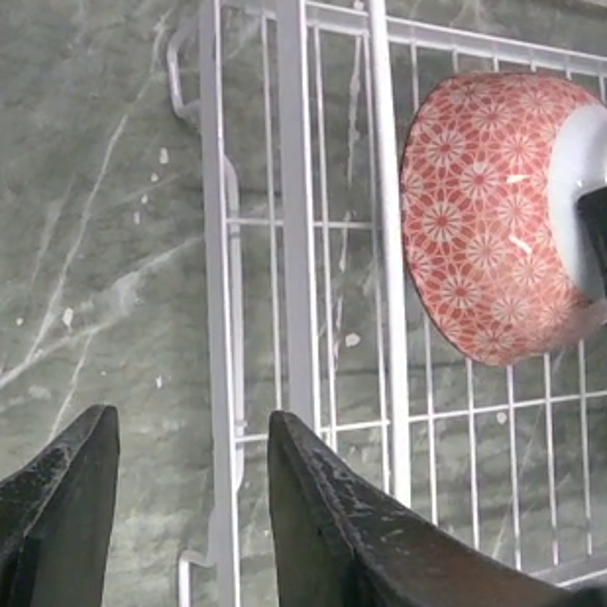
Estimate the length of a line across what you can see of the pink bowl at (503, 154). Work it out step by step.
Real span ≈ 9.7 cm
Edge pixels: (443, 333), (582, 91)
Apparent span = √((582 − 443)² + (333 − 91)²) = 279 px
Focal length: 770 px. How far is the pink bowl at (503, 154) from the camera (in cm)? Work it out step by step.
Distance from the camera = focal length × real span ÷ apparent span = 770 × 9.7 ÷ 279 = 26.8 cm
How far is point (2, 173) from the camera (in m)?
0.303
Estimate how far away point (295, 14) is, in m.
0.239
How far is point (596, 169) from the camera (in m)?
0.251
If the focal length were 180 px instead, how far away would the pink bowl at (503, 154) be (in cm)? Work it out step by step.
Distance from the camera = focal length × real span ÷ apparent span = 180 × 9.7 ÷ 279 = 6.3 cm
